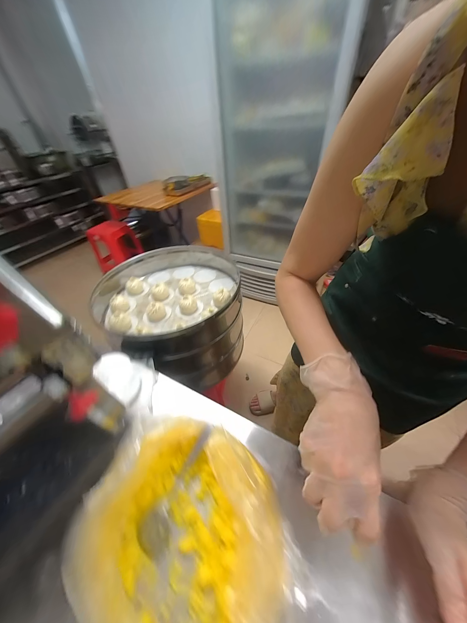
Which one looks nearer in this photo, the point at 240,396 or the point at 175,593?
the point at 175,593

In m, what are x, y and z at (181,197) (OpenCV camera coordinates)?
(-0.413, -0.907, 1.635)

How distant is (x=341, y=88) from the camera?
869 millimetres

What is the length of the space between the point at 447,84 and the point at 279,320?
1.373m

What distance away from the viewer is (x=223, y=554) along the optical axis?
0.255 metres

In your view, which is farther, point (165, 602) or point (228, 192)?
point (228, 192)

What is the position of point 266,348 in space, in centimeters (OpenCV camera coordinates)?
(22.5, 25.1, 140.0)

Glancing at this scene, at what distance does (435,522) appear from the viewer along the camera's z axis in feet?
0.798

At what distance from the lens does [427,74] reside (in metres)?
0.141

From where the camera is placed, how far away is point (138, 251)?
7.658 ft

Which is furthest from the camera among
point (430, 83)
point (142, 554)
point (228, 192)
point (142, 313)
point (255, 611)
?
point (228, 192)

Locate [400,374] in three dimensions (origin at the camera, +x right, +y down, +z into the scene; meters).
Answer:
(0.355, 0.135, 0.436)

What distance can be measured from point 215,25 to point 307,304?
3.914ft

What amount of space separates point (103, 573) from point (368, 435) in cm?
30.6

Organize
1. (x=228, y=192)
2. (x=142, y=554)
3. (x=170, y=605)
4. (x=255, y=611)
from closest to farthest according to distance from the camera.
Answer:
(x=255, y=611) → (x=170, y=605) → (x=142, y=554) → (x=228, y=192)

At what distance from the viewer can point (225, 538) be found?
10.40 inches

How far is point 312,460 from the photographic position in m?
0.222

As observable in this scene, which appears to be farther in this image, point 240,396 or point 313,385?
point 240,396

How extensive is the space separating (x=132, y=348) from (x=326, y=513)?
50.3 centimetres

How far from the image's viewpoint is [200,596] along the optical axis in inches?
9.45

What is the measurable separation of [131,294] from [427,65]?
870 mm

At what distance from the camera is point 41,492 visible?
33.6cm

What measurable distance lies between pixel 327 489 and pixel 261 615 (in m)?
0.136
